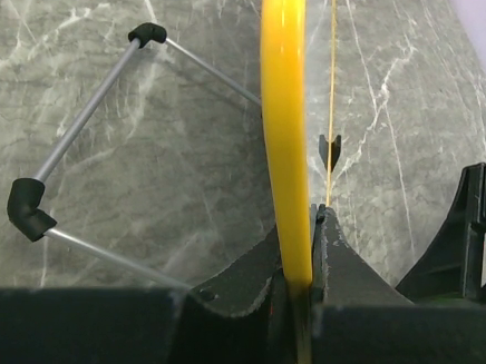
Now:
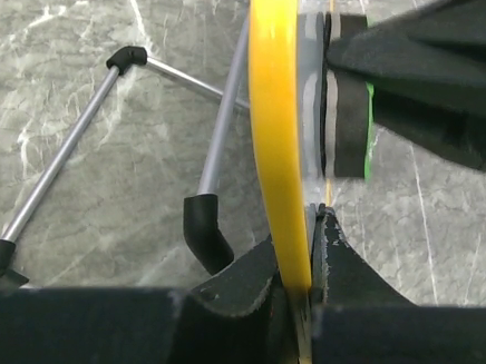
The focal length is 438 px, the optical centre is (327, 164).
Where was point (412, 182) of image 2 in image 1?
[396, 177]
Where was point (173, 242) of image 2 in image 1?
[194, 228]
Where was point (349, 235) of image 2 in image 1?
[344, 225]
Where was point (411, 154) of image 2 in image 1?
[395, 151]
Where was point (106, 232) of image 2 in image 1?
[136, 218]
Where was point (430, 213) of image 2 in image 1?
[412, 205]
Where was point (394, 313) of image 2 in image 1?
on the gripper
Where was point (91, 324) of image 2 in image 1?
on the gripper
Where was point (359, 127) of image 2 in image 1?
moved
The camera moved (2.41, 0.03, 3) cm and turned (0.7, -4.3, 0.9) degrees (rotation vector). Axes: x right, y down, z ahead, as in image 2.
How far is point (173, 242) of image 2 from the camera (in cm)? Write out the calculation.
In image 1: (194, 228)
Lens distortion: small
Corrected for the turn = (194, 228) rotated by (-0.7, 4.3, -0.9) degrees = (230, 234)
Parallax in x = 230 - 173 = 57 px
Pixels from centre = 230 - 327 = -97 px
Depth = (focal length · move right - pixels from centre · move ahead) / parallax = (438 · 2.41 - (-97) · 3) / 57 = (1055.58 - (-291)) / 57 = 1346.58 / 57 = 23.6 cm
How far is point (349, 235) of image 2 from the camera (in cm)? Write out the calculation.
In image 1: (344, 225)
Lens distortion: small
Corrected for the turn = (344, 225) rotated by (-0.7, 4.3, -0.9) degrees = (378, 230)
Parallax in x = 378 - 349 = 29 px
Pixels from centre = 378 - 327 = 51 px
Depth = (focal length · move right - pixels from centre · move ahead) / parallax = (438 · 2.41 - 51 · 3) / 29 = (1055.58 - 153) / 29 = 902.58 / 29 = 31.1 cm
